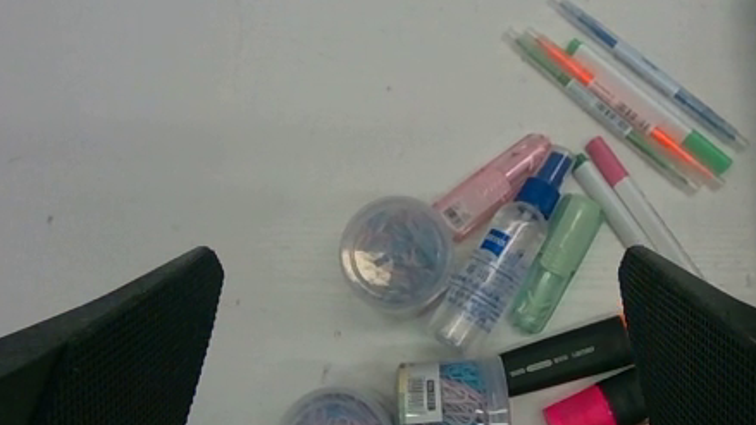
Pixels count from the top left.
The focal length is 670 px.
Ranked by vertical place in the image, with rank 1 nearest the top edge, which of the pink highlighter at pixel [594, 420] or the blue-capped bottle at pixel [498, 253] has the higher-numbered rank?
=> the pink highlighter
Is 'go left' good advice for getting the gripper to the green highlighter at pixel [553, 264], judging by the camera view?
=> no
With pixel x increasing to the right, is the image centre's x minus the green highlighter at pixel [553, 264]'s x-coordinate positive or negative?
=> negative
